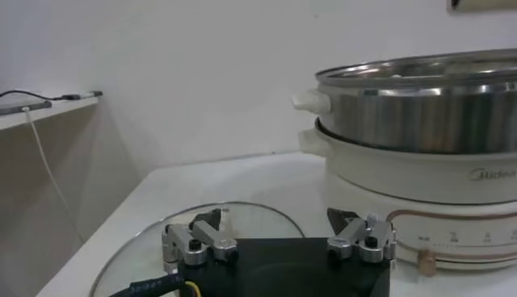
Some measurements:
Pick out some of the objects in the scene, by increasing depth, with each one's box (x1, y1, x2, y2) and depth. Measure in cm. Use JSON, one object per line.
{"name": "stainless steel steamer pot", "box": [294, 49, 517, 154], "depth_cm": 22.6}
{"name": "white electric cooker", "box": [293, 50, 517, 275], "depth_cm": 25.0}
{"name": "white wall shelf", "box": [0, 98, 99, 130], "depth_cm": 43.4}
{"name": "gray electronic device", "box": [0, 98, 52, 115], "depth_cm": 47.7}

